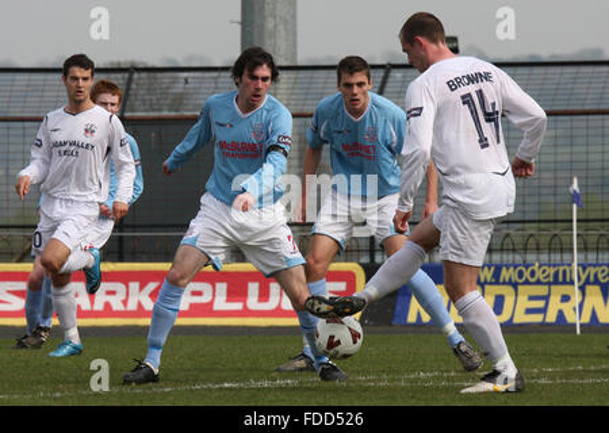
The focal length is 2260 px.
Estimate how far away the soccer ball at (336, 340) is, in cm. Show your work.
Endpoints: (315, 338), (363, 338)
True span ~ 27.4 cm
Span in the image = 363 - 315 = 48 px
Distance from the camera = focal length * true span / span in the image = 2260 * 27.4 / 48 = 1290.1 cm
